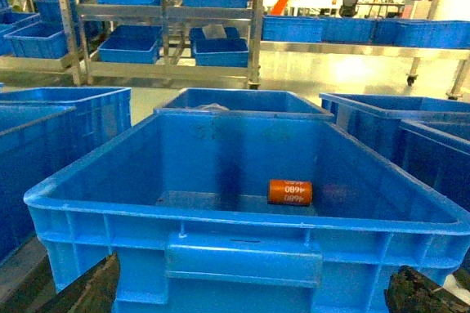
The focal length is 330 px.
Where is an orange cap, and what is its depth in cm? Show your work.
Location: (284, 192)
Edge pixels: (269, 191), (312, 194)
Span in pixels = sqrt((312 - 269)^2 + (194 - 191)^2) = 43 px
Actual span ≈ 7.9 cm
Distance from the camera = focal length * actual span / span in pixels = 330 * 7.9 / 43 = 60.6 cm
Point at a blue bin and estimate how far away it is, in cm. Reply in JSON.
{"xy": [189, 184], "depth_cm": 65.4}
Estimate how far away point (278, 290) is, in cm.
24.0
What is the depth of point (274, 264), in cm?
21.3
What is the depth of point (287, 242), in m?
0.218
